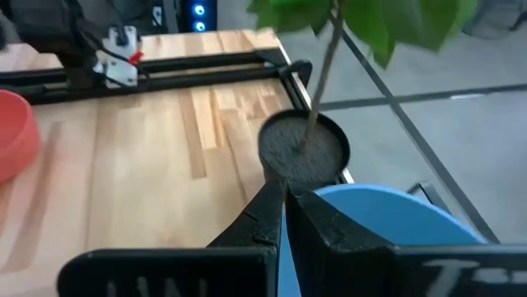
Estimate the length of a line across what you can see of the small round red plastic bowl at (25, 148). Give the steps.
True size ≈ 10.8 cm
Edges: (20, 96), (20, 172)
Apparent size = 172 - 96 = 76 px
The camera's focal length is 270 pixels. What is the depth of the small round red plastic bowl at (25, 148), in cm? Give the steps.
Depth = focal length · true size / apparent size = 270 · 10.8 / 76 = 38.4 cm
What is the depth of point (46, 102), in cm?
47.1
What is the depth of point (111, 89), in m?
0.492
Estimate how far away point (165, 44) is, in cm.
61.3
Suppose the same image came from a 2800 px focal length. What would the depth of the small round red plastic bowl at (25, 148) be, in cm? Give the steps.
Depth = focal length · true size / apparent size = 2800 · 10.8 / 76 = 397.9 cm
